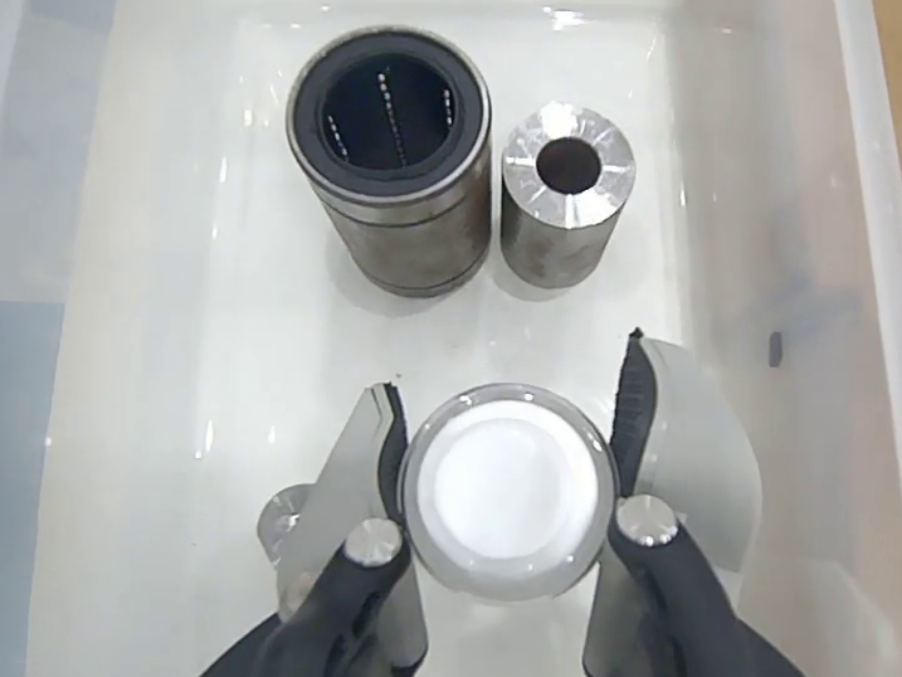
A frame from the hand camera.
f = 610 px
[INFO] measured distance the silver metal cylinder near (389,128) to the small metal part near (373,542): 15 cm.
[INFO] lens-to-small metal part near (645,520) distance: 9 cm.
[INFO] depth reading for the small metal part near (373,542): 9 cm.
